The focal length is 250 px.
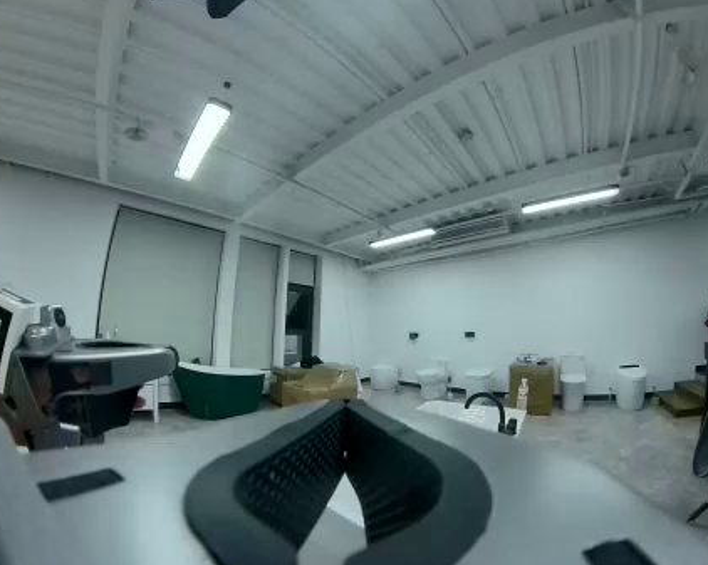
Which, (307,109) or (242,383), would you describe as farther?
(242,383)

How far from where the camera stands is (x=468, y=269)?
4336mm

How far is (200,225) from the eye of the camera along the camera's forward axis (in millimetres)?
3384

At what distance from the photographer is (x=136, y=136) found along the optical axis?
6.002 ft

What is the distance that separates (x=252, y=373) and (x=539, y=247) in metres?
4.715

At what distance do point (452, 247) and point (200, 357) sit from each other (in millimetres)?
4369

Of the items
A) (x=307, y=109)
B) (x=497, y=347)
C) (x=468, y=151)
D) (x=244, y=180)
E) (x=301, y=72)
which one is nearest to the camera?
(x=301, y=72)

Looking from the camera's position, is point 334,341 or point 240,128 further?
point 334,341

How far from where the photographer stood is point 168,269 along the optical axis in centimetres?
307.3

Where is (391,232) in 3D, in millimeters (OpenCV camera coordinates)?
(620, -827, 4086)

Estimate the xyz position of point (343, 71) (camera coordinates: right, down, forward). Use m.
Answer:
(-0.072, -1.508, 1.494)

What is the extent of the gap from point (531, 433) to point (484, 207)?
9.695 feet

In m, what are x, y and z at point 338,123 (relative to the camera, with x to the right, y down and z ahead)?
(-0.137, -1.409, 2.017)

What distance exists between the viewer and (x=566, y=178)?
2.172 meters

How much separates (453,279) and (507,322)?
1234 millimetres

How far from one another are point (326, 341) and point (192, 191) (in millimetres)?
3376

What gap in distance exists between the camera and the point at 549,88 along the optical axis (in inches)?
54.45

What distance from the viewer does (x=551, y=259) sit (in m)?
3.388

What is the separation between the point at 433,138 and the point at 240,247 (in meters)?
3.245

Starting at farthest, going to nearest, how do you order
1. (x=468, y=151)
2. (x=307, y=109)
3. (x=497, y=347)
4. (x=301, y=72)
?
(x=497, y=347) > (x=468, y=151) > (x=307, y=109) > (x=301, y=72)

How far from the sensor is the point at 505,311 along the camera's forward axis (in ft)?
12.478

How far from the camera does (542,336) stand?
334.6 cm

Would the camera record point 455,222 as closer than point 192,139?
No
